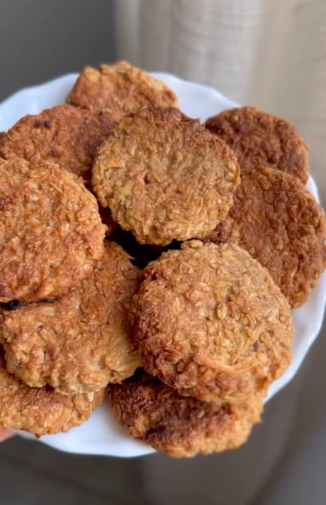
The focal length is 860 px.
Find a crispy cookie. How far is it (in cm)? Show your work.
Position in the image: (212, 321)
Endpoints: (150, 264), (272, 379)
Size in the image = √((272 - 150)² + (379 - 264)²) = 168 px
Real size ≈ 7.2 cm
Distance from the camera = focal length · real size / size in the image = 860 · 7.2 / 168 = 36.9 cm
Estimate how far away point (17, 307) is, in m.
0.377
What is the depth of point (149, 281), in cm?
37.6
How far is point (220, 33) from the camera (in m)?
0.484
